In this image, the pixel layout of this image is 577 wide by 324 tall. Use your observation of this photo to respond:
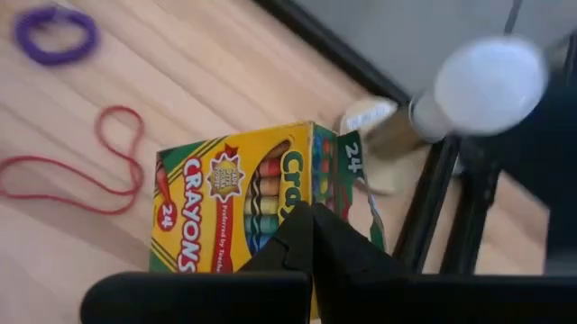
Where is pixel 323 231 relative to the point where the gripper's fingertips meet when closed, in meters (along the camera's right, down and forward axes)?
(0.000, 0.000, -0.029)

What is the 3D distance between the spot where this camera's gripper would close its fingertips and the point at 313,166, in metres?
0.02

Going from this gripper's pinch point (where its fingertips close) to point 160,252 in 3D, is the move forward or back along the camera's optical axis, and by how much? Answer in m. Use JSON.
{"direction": "forward", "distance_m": 0.032}

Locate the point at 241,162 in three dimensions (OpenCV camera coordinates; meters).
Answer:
(-0.019, -0.001, 0.125)

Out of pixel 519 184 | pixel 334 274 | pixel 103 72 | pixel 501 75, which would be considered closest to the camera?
pixel 334 274

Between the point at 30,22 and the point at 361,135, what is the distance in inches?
11.02

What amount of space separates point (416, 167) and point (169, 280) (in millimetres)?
288

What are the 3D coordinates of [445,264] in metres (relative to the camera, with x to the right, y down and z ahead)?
(0.150, 0.094, 0.272)

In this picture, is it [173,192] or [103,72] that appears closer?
[173,192]

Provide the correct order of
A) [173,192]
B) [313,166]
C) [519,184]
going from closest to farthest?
[313,166]
[173,192]
[519,184]

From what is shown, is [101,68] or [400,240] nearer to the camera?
[101,68]

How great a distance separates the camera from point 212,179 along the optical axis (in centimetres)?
13.1

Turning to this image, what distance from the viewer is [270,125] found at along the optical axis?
10.57 inches

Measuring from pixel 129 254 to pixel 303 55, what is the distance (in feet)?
0.80

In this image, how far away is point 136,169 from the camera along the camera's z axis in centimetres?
21.6

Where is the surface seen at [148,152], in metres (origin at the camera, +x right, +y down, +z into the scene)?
(-0.105, -0.009, 0.223)

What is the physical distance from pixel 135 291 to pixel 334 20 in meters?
0.40

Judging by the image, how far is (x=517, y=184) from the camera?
0.36 metres

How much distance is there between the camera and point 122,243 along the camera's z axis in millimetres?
199

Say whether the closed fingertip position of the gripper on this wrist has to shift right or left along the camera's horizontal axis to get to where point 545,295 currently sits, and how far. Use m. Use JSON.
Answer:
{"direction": "right", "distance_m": 0.019}

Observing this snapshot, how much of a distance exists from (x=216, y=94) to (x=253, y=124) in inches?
1.66

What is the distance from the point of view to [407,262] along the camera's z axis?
10.25 inches

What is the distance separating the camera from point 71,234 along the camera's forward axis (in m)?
0.19

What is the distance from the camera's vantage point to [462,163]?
309 millimetres

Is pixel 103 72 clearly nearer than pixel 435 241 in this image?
Yes

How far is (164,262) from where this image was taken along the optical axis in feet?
0.45

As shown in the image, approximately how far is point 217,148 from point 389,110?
0.22 meters
